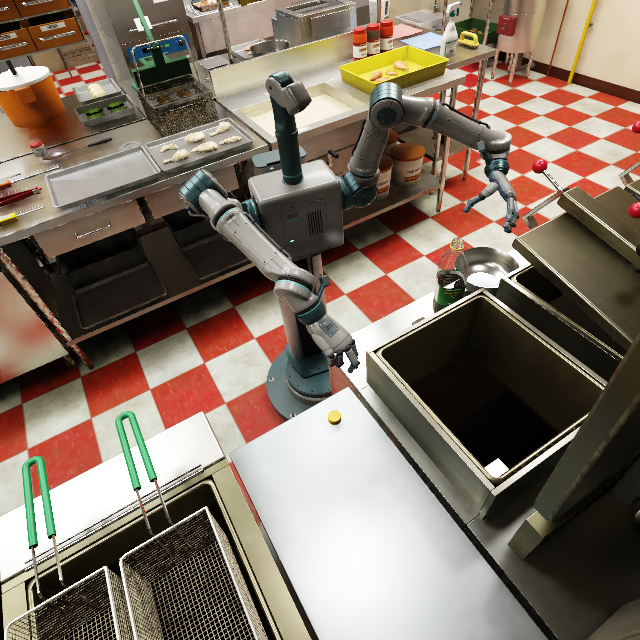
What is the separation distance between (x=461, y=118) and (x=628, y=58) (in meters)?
4.055

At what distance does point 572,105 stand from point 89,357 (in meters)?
4.591

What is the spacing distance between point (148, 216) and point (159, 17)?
2.076 meters

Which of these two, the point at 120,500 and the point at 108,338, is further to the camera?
the point at 108,338

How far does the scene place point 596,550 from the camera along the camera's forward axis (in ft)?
2.930

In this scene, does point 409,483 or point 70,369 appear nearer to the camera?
point 409,483

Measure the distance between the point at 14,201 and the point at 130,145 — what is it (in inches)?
23.90

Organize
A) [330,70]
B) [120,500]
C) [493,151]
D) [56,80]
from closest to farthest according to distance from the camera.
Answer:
[120,500] → [493,151] → [330,70] → [56,80]

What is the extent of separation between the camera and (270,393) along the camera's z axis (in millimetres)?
2145

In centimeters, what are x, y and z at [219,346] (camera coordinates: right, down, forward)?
(-56.4, 14.9, 244.1)

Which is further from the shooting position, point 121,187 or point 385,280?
point 385,280

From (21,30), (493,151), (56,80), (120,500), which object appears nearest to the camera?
(120,500)

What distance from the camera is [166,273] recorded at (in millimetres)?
2523

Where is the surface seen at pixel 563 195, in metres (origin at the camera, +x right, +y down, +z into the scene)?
(0.648, -0.331, 1.158)

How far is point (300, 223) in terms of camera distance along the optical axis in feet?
4.441

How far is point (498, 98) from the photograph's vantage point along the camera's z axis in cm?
432.8

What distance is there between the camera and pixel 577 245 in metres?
1.122

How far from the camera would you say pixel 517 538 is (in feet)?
2.829

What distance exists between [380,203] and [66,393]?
85.02 inches

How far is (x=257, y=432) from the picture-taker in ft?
6.751

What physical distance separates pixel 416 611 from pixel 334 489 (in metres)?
0.294

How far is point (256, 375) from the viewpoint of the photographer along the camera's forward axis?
7.491 ft

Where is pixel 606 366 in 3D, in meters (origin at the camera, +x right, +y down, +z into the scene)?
(0.702, 0.114, 1.066)
